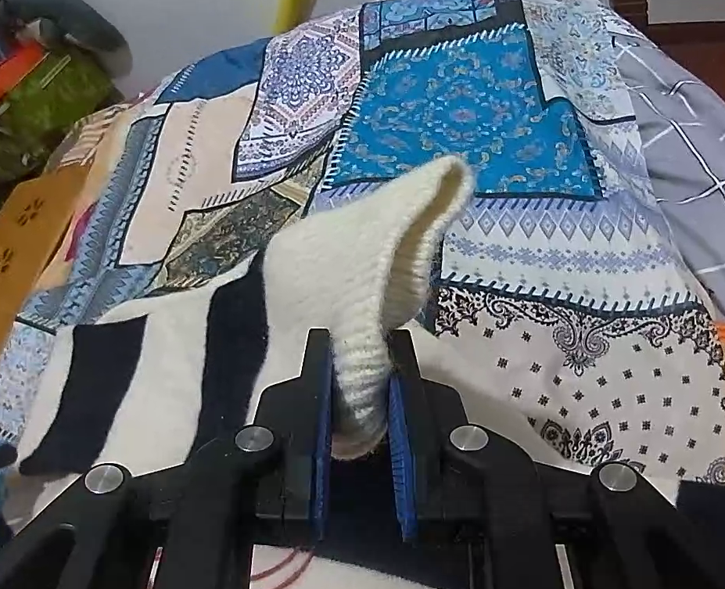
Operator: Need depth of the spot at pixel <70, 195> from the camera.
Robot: 0.798 metres
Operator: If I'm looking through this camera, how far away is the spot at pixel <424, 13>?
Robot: 0.574 metres
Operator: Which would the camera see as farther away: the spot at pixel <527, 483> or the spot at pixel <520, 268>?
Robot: The spot at pixel <520, 268>
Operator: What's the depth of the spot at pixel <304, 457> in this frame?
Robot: 0.079 metres
